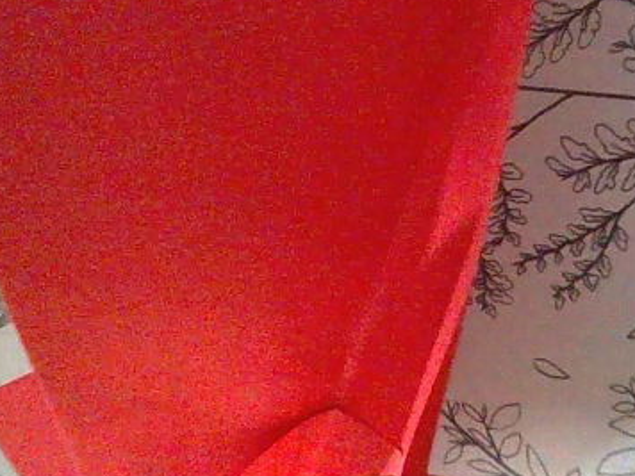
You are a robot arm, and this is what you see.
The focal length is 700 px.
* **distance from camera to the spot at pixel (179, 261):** 11.7 centimeters
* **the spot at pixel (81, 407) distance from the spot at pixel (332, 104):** 7.0 centimeters
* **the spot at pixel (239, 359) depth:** 12.3 centimeters
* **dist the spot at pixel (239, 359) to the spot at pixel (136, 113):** 4.5 centimeters
